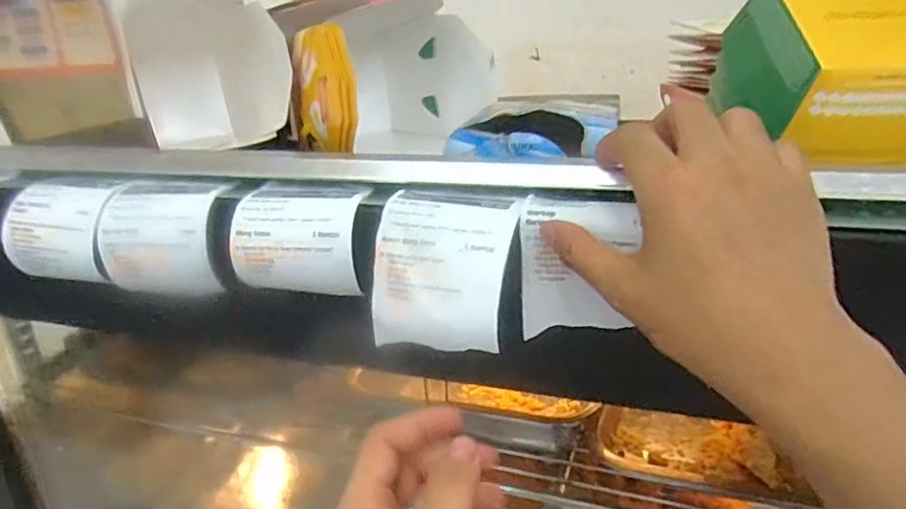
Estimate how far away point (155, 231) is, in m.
0.402
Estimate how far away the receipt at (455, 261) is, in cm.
35.2
